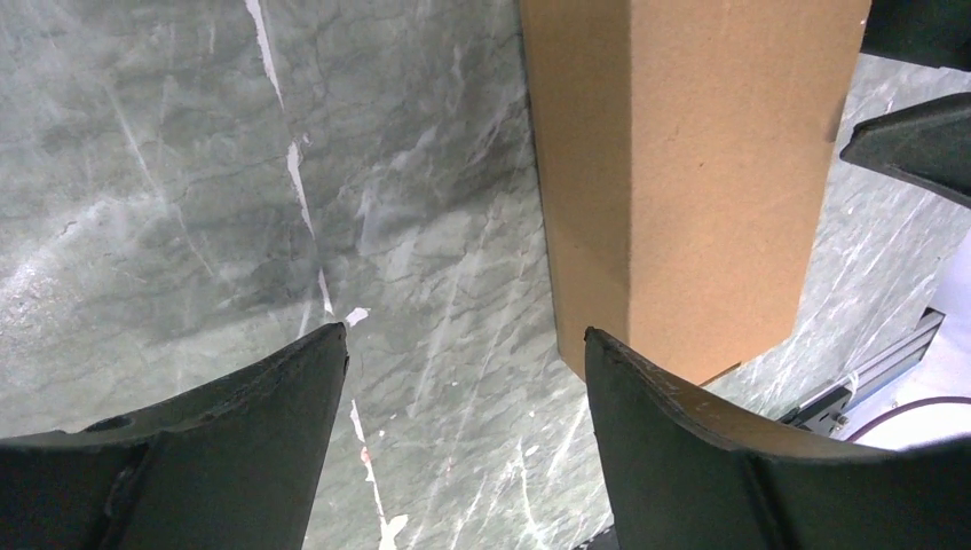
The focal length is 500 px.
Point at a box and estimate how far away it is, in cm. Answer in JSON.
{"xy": [689, 88], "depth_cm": 13.2}
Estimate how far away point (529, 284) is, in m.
0.209
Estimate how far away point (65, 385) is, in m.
0.137
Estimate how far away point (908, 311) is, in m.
0.501
